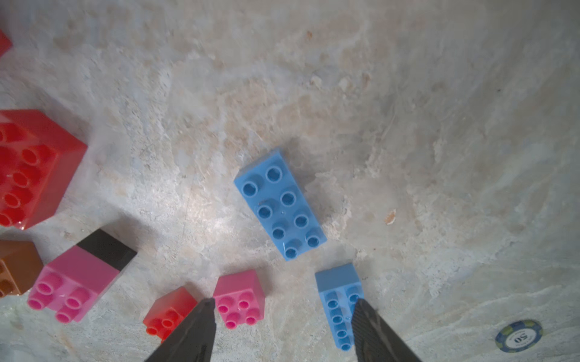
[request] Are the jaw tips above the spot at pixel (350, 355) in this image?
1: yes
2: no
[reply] 1
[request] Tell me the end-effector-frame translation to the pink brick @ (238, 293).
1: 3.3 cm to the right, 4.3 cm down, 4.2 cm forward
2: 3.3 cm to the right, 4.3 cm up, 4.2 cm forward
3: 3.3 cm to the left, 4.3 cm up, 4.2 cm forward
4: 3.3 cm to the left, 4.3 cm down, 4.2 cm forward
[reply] 4
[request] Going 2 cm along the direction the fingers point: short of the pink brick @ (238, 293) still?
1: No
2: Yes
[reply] 2
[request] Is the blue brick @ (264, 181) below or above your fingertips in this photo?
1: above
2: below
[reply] 1
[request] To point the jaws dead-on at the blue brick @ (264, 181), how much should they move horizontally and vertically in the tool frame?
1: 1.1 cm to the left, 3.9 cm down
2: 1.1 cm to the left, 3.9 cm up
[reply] 2
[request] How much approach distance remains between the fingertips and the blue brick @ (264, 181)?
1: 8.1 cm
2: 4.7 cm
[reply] 2
